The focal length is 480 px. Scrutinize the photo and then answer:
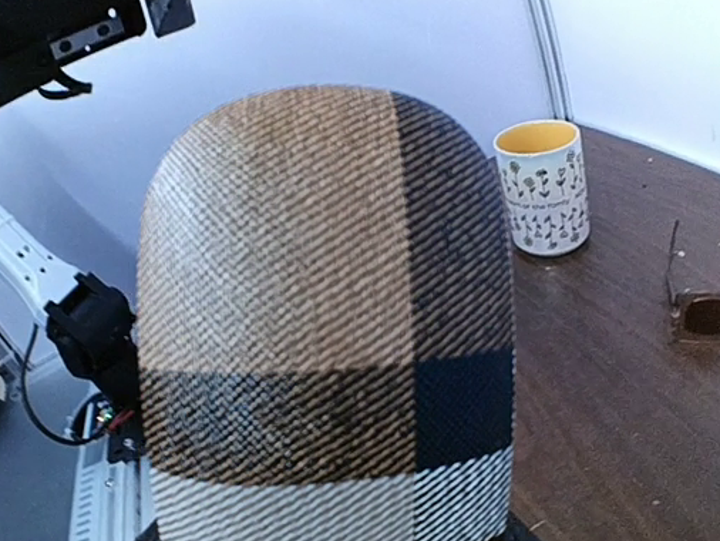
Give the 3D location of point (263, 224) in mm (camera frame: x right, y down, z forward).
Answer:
(-13, -6, 64)

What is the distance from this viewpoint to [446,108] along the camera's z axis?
723 millimetres

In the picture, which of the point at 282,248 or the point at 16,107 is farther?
the point at 16,107

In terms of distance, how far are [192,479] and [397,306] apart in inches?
1.52

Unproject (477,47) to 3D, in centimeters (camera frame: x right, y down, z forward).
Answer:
(18.9, -35.1, 69.4)

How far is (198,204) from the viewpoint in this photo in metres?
0.065

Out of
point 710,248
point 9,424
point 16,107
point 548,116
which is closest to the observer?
point 710,248

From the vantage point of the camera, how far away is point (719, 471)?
0.238 meters

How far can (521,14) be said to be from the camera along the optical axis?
27.30 inches

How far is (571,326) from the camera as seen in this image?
39.3cm

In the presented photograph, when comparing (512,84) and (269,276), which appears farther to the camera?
(512,84)

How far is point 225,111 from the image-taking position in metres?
0.070

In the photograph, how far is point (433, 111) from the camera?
0.237 ft

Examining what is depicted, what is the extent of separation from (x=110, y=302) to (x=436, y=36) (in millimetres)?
578

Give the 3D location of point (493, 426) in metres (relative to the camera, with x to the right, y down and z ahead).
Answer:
(0.021, 0.024, 0.070)

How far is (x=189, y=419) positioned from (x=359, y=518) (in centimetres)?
2.8

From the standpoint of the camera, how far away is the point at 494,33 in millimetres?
693

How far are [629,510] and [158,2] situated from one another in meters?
0.372

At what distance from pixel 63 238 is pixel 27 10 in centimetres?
52.9

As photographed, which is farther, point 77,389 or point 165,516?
point 77,389

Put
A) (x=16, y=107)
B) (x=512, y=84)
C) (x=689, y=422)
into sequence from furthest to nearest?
(x=512, y=84), (x=16, y=107), (x=689, y=422)

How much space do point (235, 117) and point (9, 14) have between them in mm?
183

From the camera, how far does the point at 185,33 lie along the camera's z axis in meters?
0.550
